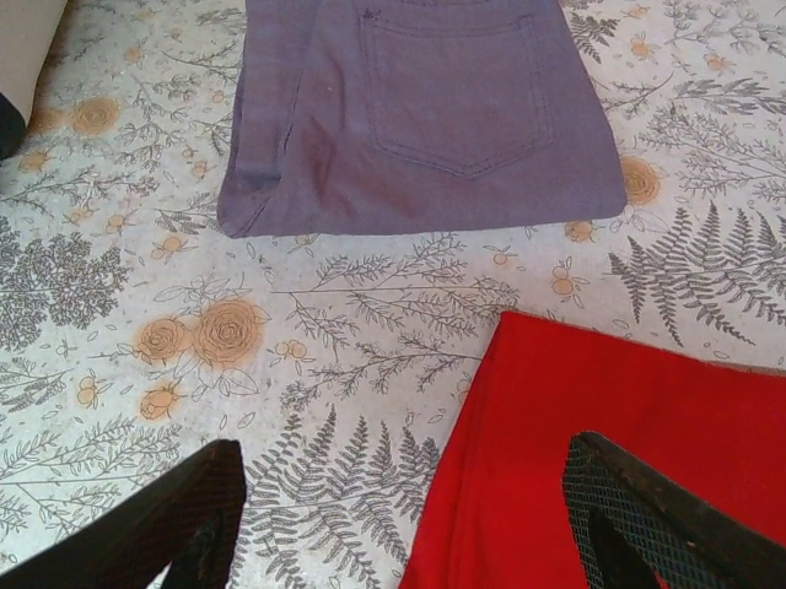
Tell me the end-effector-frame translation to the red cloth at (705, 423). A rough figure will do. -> Right by 16 cm, down by 10 cm and forward by 12 cm.
